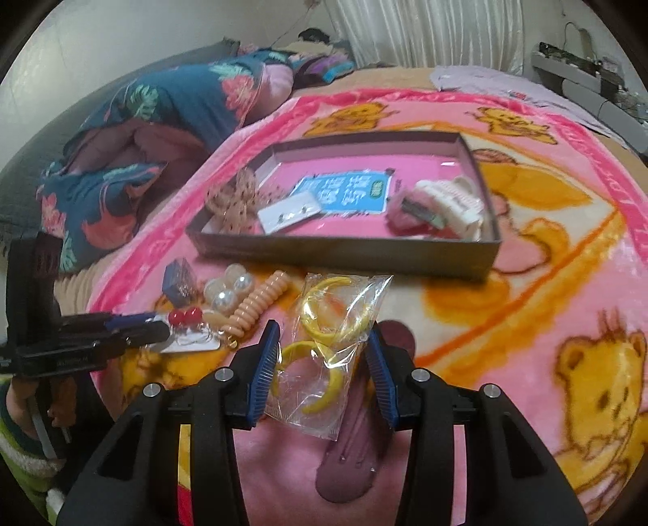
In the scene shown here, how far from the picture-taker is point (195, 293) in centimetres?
22.4

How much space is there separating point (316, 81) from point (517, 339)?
1.360m

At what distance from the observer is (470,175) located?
229 mm

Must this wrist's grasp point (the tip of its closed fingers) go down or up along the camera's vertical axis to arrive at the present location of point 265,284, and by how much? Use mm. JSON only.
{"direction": "up", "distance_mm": 22}

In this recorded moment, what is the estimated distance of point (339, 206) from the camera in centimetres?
26.4

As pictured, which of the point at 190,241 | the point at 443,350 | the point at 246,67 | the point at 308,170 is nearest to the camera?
the point at 443,350

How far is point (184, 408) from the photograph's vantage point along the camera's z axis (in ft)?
0.202

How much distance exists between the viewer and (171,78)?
37.7 centimetres

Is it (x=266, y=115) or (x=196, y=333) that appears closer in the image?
(x=196, y=333)

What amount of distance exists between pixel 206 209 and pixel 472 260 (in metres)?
0.288

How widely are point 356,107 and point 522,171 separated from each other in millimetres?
456

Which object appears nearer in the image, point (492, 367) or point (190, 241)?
point (492, 367)

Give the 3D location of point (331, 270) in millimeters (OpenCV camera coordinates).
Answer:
(8, 3, 209)

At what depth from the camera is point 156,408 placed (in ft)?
0.178

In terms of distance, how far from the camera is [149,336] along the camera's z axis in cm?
15.9

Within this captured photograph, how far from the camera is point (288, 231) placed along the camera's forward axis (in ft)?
0.841

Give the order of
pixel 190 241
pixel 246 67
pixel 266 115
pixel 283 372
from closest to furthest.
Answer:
pixel 283 372 < pixel 190 241 < pixel 246 67 < pixel 266 115

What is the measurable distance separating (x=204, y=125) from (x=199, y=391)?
589mm

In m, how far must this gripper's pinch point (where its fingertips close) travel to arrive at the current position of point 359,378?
0.034

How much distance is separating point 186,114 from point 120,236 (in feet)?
1.020

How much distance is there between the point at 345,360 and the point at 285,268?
13.3cm

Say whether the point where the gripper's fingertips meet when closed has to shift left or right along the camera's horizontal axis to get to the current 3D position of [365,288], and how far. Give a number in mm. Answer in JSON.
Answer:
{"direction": "right", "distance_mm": 21}

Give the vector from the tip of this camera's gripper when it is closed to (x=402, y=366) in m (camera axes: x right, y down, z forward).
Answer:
(0.029, 0.001, -0.046)

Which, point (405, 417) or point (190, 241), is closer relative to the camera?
point (405, 417)

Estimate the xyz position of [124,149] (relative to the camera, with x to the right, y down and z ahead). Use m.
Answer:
(-0.568, -0.337, 0.485)

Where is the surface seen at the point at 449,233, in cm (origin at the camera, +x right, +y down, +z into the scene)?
(11.1, -2.8, 19.5)

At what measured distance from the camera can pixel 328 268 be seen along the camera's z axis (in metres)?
0.211
